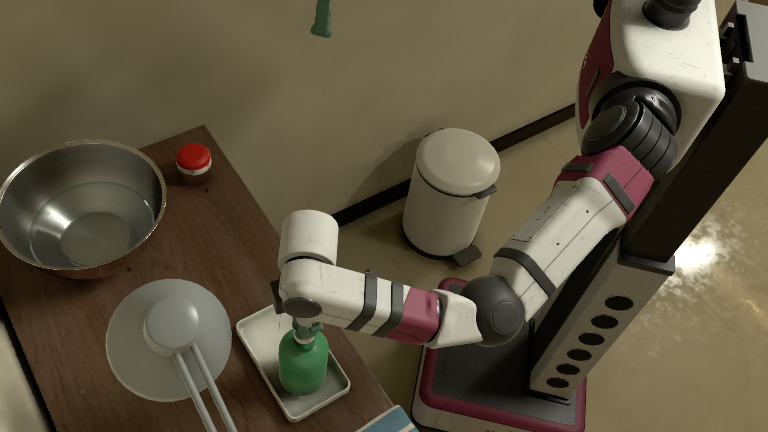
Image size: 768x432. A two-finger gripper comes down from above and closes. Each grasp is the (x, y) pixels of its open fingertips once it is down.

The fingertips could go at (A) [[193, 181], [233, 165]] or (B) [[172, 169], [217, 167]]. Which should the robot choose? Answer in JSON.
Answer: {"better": "B", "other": "slips"}

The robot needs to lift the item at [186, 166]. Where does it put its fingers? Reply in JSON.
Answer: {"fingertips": [[172, 168], [217, 162]]}

